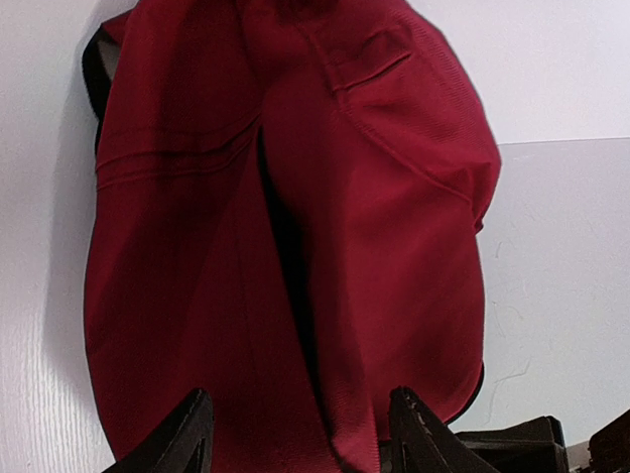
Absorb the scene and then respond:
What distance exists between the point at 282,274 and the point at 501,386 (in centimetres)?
87.3

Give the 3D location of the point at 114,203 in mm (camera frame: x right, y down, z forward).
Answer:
(-90, -15, 136)

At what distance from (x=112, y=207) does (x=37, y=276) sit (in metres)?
0.072

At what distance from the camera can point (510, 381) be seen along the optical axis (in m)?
0.729

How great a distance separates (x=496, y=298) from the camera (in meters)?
0.803

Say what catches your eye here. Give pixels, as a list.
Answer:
- bag (195, 246)

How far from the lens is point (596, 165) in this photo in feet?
2.266

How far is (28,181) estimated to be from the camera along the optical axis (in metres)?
0.141

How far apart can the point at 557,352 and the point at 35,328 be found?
0.957 meters

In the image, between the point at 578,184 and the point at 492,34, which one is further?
the point at 578,184

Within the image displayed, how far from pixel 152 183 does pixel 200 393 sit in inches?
3.91

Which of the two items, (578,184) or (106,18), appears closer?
(106,18)

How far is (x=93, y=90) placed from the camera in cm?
16.2

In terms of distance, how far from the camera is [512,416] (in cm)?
70.0

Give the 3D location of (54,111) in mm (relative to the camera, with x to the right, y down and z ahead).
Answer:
(-150, -71, 149)

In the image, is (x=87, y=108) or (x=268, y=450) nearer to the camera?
(x=268, y=450)

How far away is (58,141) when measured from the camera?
0.154m

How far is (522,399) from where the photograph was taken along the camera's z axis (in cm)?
69.8
